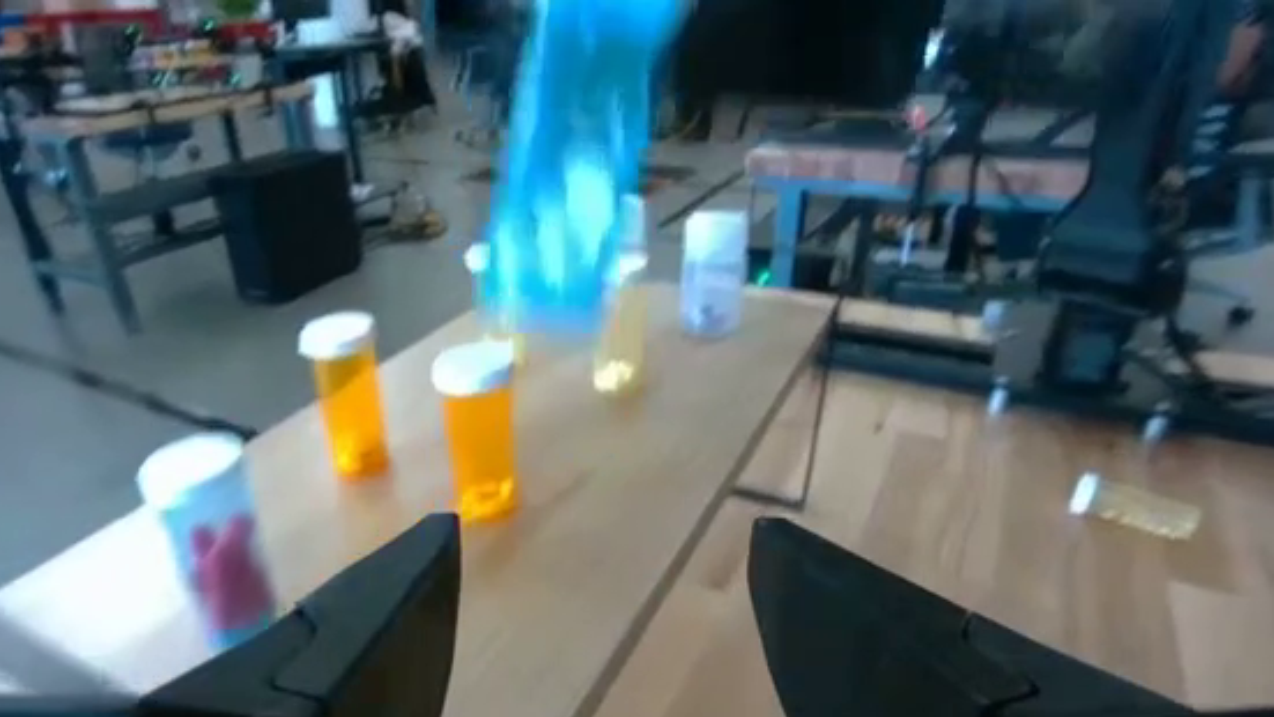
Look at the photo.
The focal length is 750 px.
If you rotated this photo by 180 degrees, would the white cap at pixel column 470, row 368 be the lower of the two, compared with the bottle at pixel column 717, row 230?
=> no
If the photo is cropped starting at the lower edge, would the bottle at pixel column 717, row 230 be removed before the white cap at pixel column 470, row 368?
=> no
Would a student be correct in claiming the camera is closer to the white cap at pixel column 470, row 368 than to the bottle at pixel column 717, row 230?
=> yes
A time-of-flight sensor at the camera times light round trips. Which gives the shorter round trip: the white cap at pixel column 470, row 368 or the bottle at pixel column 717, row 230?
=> the white cap
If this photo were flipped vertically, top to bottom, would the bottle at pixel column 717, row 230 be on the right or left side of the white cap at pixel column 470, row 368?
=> right
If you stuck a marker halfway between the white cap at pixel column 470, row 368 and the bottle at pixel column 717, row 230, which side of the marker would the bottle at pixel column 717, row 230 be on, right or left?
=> right
